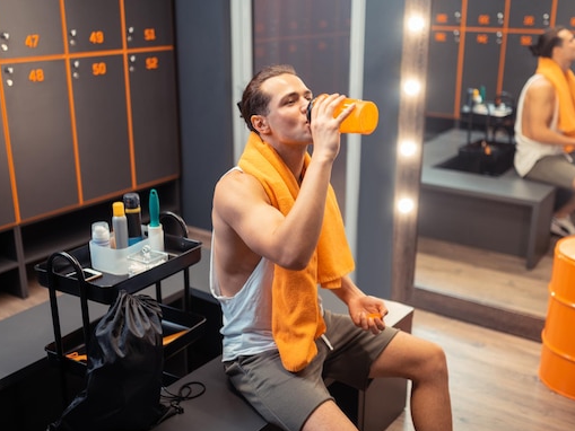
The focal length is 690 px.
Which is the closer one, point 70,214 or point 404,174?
point 404,174

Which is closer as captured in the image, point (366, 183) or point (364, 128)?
point (364, 128)

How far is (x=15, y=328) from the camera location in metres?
2.16

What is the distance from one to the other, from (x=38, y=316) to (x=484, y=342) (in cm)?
173

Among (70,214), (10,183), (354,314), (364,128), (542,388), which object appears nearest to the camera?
(364,128)

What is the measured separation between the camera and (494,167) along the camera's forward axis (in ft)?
9.34

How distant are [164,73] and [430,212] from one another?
1.58 m

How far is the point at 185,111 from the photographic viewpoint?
12.2 ft

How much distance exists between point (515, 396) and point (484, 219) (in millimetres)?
781

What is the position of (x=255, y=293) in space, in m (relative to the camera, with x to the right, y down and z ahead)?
(-0.08, 0.20, 1.74)

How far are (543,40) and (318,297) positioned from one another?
1.42 m

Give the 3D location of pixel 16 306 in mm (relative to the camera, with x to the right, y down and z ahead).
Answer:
(-1233, 414, 3152)

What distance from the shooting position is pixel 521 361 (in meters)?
2.72

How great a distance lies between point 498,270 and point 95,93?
201cm

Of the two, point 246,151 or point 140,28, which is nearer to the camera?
point 246,151

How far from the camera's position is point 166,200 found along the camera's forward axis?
155 inches

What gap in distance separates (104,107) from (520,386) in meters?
2.23

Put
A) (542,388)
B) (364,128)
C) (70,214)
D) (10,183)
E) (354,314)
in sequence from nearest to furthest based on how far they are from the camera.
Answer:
(364,128)
(354,314)
(542,388)
(10,183)
(70,214)

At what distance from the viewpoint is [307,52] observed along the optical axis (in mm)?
3168

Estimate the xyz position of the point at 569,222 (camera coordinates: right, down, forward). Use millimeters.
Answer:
(1078, 28, 2642)

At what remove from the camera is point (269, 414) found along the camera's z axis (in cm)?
168

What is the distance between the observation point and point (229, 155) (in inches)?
143

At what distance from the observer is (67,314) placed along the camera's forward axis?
225 centimetres
